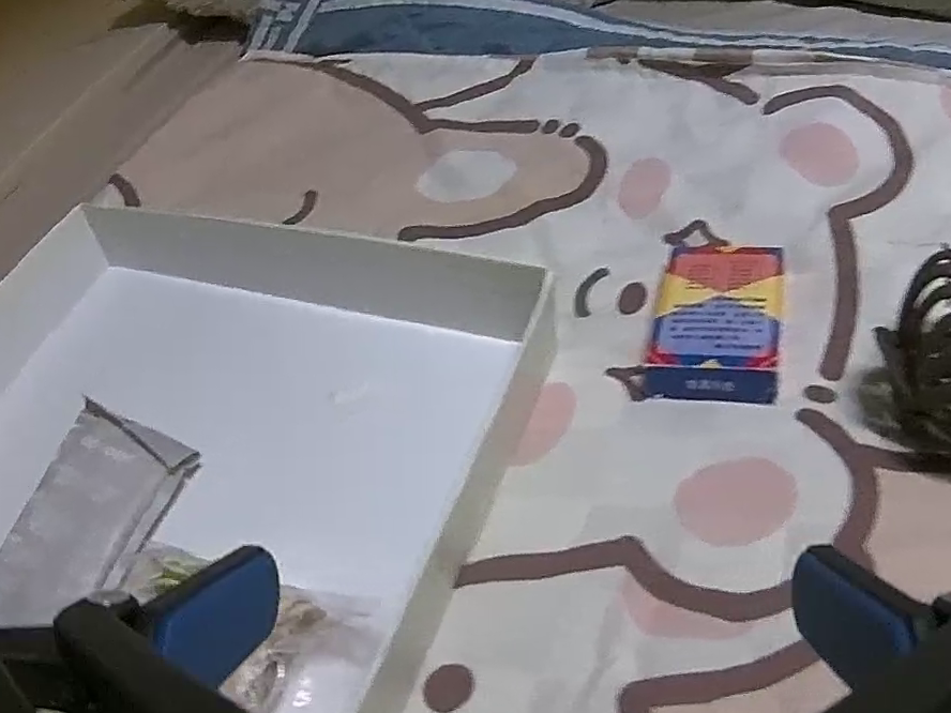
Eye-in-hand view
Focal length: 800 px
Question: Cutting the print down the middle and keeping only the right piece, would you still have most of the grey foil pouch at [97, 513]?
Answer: No.

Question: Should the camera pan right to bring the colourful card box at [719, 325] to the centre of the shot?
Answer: Yes.

